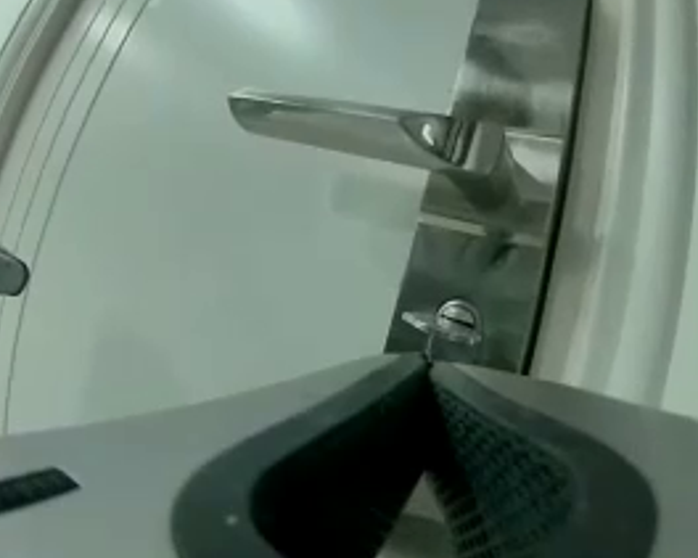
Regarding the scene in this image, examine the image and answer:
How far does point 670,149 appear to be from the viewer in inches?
4.68

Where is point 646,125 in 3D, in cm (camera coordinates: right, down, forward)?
(12.3, -5.9, 12.7)

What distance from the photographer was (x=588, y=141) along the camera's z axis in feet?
0.53

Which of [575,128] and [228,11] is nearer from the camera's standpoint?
[575,128]

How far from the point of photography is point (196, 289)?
284 mm

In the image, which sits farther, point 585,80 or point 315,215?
point 315,215

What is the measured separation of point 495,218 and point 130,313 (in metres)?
0.28

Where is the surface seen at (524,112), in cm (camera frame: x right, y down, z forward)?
(9.0, -8.4, 17.9)

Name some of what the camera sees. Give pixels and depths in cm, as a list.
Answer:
- handle [352,125]: 15.4 cm
- lock plate [519,165]: 17.6 cm
- small silver key [450,329]: 19.0 cm

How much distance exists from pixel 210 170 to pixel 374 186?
14.0 cm

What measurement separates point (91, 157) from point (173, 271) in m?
0.21

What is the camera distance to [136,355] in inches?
12.20

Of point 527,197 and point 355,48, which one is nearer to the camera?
point 527,197

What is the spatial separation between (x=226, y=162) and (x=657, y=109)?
0.27 meters

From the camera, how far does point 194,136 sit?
1.013 ft

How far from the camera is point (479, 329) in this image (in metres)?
0.18

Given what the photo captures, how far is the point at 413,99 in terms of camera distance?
0.22 m

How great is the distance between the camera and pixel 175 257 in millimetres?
299
